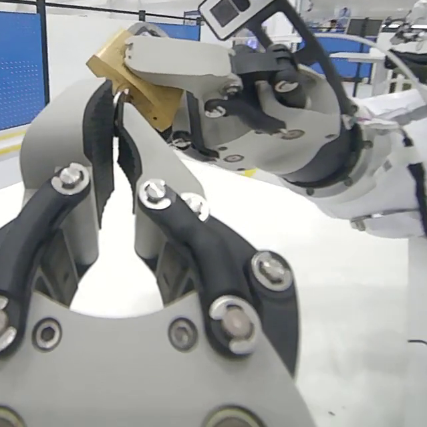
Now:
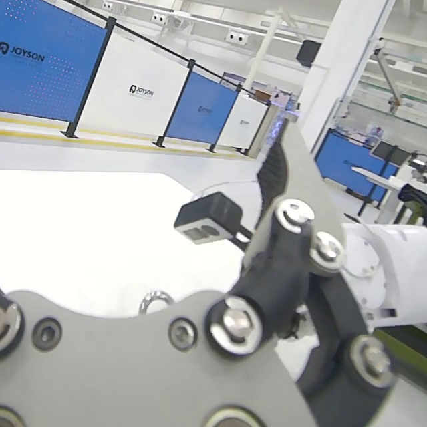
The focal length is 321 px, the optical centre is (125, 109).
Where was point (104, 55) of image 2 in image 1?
[48, 39]
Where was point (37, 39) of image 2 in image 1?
out of view
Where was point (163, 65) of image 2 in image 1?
[116, 26]
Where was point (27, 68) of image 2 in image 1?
out of view
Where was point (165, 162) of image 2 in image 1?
hidden
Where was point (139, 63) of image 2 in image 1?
[89, 35]
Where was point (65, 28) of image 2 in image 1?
out of view
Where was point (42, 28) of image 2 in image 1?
out of view
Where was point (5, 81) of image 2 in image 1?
out of view
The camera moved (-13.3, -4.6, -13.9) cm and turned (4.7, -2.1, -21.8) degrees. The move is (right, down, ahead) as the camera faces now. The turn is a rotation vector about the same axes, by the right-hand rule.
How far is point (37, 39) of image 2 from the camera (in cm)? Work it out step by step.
Match in image 1: out of view, so can't triangulate
Depth by eye ~ 241.4 cm
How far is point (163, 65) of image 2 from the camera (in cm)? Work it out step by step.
Match in image 1: (116, 26)
Lens distortion: small
With the camera's turn undone = (116, 26) rotated by (-4.7, 2.1, 21.8) degrees = (154, 58)
Disparity in x = 154 - 163 = -9 px, too small to triangulate
Depth by eye ~ 349.6 cm
